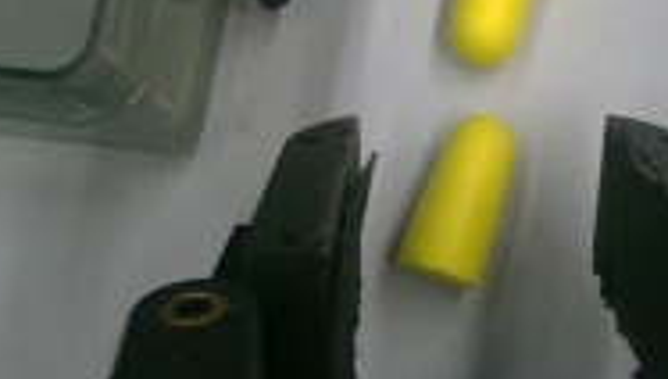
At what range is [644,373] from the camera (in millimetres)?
81

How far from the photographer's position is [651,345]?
0.256ft

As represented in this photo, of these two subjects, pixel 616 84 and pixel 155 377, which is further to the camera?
pixel 616 84

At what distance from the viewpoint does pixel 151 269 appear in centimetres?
12.5

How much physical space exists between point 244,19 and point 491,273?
5.7 cm

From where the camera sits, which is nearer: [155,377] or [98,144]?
[155,377]

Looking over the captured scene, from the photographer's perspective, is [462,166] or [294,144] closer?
[294,144]

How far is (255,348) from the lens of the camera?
2.49 inches

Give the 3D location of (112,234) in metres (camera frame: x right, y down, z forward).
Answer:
(-0.034, 0.007, 0.127)

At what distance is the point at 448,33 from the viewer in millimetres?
118

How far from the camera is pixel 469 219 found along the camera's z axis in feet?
0.356

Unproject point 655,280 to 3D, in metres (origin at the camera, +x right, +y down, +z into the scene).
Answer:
(0.033, 0.009, 0.077)

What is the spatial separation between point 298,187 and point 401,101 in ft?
0.159

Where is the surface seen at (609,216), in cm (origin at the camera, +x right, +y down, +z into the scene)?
(3.3, 0.3, 9.0)

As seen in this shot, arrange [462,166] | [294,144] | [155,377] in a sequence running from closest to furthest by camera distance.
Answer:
1. [155,377]
2. [294,144]
3. [462,166]

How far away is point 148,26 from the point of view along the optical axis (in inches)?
3.59

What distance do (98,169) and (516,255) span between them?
67 mm

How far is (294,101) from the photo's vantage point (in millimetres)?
126

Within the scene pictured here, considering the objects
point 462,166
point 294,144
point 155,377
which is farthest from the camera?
point 462,166

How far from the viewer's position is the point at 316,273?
7.0 cm

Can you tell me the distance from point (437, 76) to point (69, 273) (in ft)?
0.215

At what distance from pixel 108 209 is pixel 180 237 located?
0.013 metres

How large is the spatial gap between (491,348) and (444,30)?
5.1 cm
